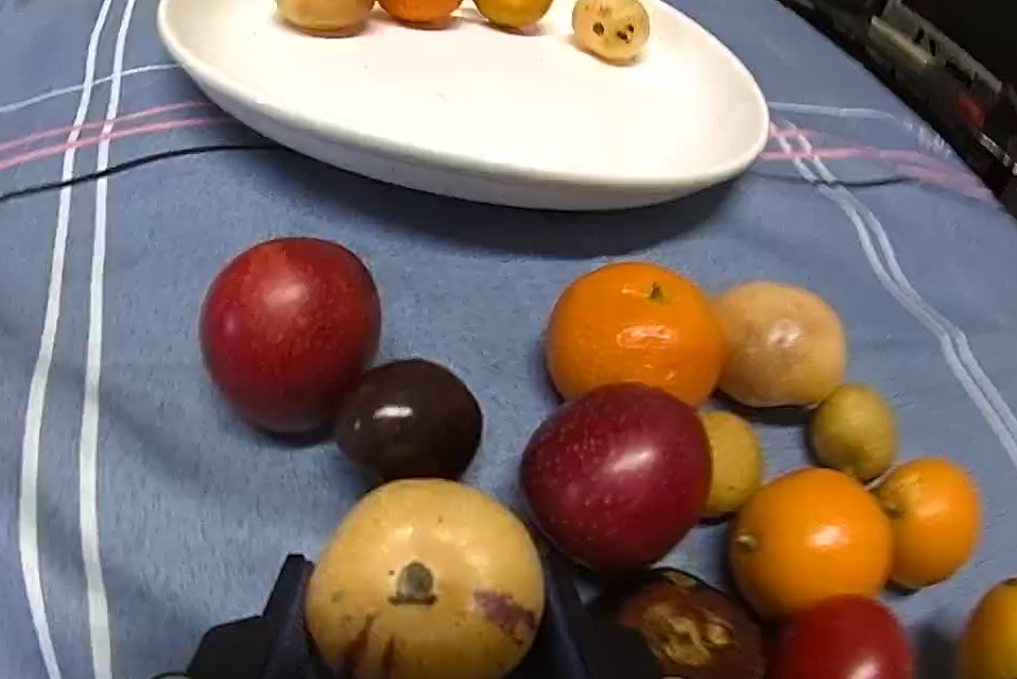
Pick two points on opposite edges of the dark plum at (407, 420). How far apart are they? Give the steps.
Real span ~ 3.0 cm
Opposite edges: (334, 425), (482, 415)
Span in pixels = sqrt((482 - 334)**2 + (425 - 415)**2) = 148 px
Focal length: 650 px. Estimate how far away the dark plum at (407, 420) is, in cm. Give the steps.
Depth = focal length * real span / span in pixels = 650 * 3.0 / 148 = 13.2 cm
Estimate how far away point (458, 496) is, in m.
0.111
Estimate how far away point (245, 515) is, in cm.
13.2
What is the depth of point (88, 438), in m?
0.133
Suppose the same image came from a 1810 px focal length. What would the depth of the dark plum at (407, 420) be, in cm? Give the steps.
Depth = focal length * real span / span in pixels = 1810 * 3.0 / 148 = 36.7 cm
